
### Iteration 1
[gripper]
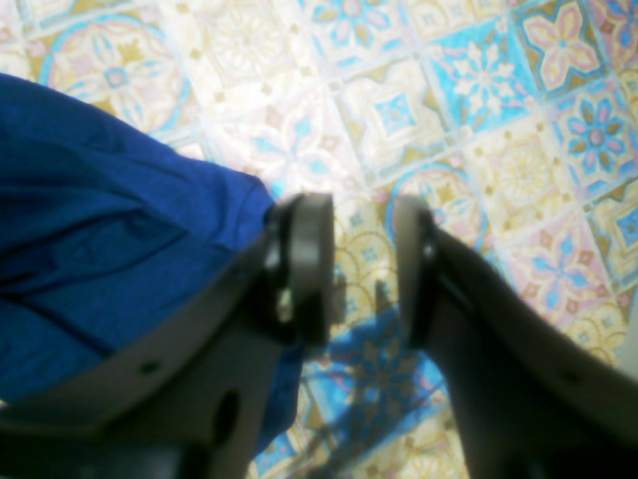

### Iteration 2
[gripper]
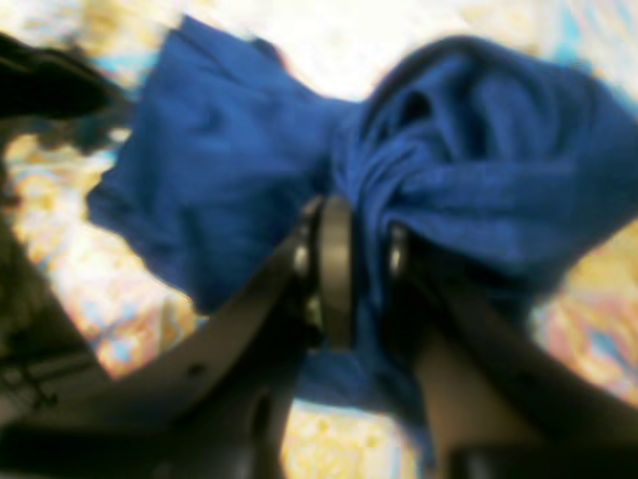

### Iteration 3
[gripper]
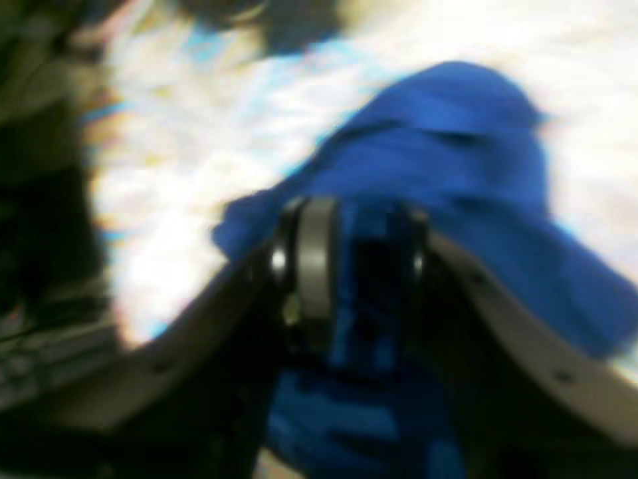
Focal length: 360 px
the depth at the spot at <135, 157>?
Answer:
241 mm
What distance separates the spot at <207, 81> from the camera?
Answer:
228 mm
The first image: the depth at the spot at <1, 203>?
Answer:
236 mm
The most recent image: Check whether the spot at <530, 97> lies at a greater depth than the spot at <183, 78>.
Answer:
no
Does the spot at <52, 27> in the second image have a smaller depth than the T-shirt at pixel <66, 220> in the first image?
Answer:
no
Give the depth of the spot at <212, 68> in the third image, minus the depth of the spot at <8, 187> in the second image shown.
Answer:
-120 mm
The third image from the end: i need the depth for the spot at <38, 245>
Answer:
238 mm
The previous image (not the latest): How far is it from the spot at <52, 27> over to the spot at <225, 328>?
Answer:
384 mm
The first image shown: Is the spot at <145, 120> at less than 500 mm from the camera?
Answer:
yes
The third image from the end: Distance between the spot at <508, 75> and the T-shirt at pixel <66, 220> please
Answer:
350 mm
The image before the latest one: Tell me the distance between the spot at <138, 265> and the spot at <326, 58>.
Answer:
209 mm
